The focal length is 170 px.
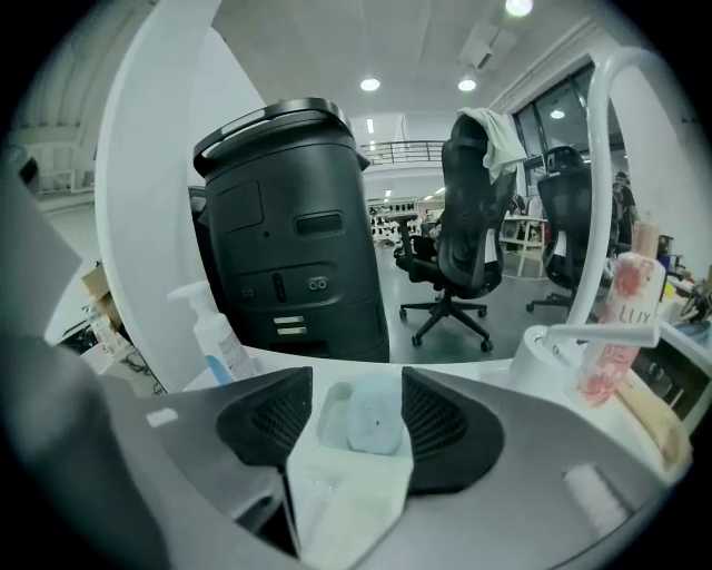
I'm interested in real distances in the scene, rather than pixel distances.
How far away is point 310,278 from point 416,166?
583.9 centimetres

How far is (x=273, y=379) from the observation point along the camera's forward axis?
7.0 cm

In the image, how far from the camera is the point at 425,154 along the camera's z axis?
167.84 inches

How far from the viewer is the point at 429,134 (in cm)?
395.8

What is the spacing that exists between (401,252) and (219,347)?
3.465 ft

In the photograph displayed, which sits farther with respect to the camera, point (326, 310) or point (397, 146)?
point (397, 146)

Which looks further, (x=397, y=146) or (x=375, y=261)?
(x=397, y=146)

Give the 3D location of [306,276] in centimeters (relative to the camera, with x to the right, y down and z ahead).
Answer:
(-13.5, -1.9, 44.6)

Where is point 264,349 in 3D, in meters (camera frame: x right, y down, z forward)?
(-0.319, 0.228, 0.520)

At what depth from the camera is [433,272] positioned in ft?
2.597

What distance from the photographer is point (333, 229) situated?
1.375ft

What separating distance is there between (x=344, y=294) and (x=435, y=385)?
41.6 cm

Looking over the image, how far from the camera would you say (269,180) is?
1.203 feet

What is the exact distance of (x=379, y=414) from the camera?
0.159 metres

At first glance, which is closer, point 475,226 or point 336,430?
point 336,430

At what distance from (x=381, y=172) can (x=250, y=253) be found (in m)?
5.728

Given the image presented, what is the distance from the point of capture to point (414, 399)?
73 millimetres

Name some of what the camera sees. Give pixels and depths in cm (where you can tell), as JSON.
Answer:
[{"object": "black bin", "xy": [295, 222], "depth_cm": 40.2}, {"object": "wooden brush", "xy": [650, 419]}, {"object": "white pump bottle", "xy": [217, 334], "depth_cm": 16.5}, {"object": "pink bottle", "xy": [623, 317]}, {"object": "white soap dish", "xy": [330, 414], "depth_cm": 16.6}]
